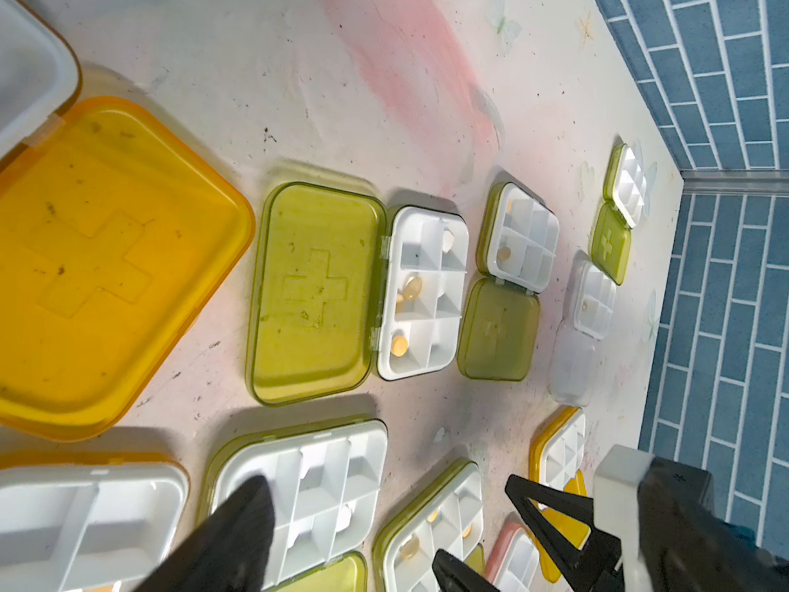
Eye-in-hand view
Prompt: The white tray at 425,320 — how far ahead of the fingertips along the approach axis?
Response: 0.148 metres

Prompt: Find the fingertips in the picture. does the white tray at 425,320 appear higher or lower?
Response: higher

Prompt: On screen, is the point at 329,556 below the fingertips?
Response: yes

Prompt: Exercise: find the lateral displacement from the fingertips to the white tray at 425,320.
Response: left by 0.019 metres

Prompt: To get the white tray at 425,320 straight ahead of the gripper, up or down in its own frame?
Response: down

